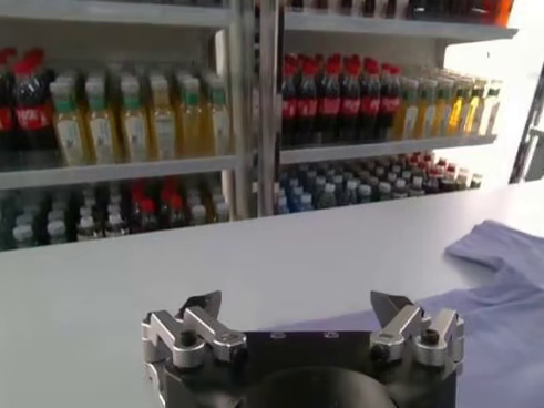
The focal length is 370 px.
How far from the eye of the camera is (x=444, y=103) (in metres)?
1.209

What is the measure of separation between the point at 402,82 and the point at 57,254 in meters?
1.112

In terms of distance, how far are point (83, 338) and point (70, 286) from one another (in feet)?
0.256

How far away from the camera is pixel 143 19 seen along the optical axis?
2.734 feet

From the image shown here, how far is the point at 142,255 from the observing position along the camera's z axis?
410mm

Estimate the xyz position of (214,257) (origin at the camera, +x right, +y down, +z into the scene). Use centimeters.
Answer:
(-6.4, 6.0, 41.1)

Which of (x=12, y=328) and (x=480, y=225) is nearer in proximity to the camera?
(x=12, y=328)

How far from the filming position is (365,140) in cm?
116.9

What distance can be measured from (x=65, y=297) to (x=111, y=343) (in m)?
0.082

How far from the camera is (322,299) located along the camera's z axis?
35.4 centimetres

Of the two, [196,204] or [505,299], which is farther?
[196,204]

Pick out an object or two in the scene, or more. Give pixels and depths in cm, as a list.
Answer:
- shirt (541, 316): 34.1 cm

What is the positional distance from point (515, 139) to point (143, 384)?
154.7 cm

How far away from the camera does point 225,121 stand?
975 millimetres

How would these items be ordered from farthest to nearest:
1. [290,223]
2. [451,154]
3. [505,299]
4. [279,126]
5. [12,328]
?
[451,154], [279,126], [290,223], [505,299], [12,328]

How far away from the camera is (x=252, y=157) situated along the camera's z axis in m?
0.960

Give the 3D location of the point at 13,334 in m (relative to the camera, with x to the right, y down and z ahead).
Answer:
(-0.213, 0.107, 0.299)

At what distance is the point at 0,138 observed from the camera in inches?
32.31
